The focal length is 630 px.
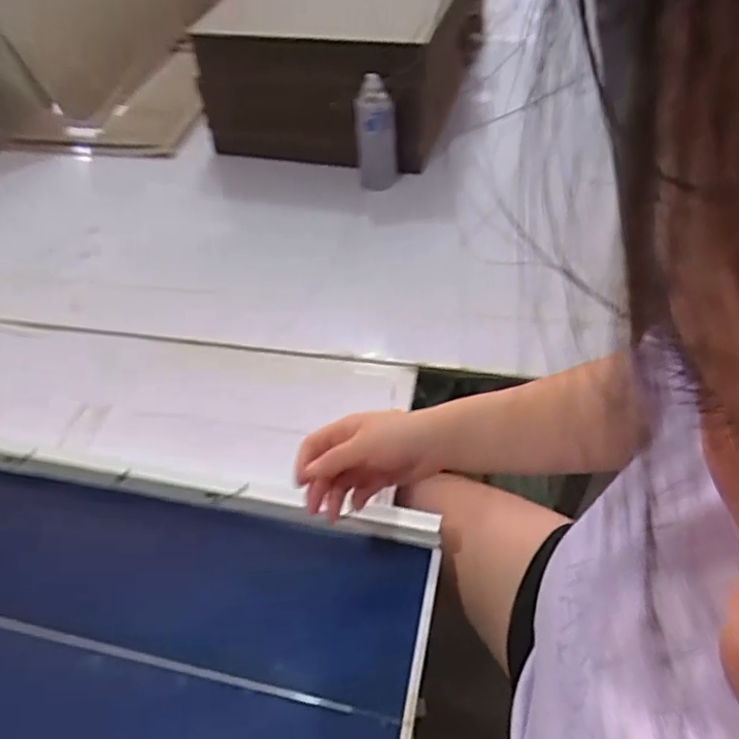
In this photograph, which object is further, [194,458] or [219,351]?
[219,351]

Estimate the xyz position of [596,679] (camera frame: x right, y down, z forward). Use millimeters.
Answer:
(107, 147, 302)

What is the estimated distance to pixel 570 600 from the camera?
33.8 centimetres

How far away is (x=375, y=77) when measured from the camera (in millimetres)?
914

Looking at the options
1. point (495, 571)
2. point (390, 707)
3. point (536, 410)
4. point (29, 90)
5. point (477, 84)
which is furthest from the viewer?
point (29, 90)

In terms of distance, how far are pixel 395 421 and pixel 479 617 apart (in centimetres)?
30.4

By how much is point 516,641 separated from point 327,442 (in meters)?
0.334

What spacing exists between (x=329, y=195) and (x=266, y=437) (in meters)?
0.554

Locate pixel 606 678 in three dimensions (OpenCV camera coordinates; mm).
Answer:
(111, 144, 297)

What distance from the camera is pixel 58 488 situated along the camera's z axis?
76.9 cm

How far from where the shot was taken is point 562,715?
1.031 feet

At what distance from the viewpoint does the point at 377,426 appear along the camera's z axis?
54.1 centimetres

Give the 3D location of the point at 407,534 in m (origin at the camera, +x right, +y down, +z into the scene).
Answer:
(0.039, 0.169, 0.650)

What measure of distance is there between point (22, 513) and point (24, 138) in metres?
1.036

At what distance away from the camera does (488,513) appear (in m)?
0.716

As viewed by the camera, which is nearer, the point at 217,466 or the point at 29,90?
the point at 217,466

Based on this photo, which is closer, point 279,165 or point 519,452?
point 519,452

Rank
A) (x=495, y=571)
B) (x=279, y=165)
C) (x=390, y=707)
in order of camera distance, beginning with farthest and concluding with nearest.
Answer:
(x=279, y=165) → (x=495, y=571) → (x=390, y=707)

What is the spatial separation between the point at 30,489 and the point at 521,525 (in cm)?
58.0

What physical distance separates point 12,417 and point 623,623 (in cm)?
85.3

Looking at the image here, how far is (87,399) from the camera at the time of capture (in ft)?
2.860

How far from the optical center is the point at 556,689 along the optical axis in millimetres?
325

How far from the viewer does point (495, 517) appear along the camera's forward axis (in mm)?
713
